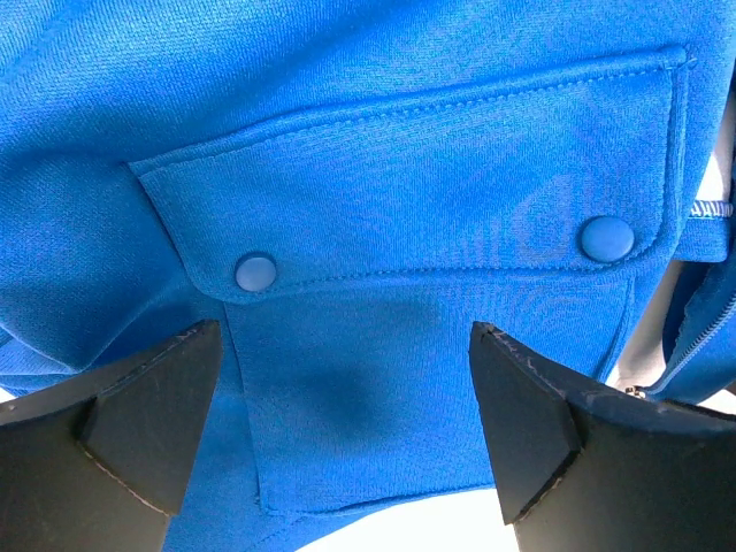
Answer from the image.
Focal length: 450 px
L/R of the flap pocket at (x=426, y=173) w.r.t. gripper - right
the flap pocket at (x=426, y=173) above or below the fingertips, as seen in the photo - above
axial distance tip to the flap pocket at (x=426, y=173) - 3.5 cm
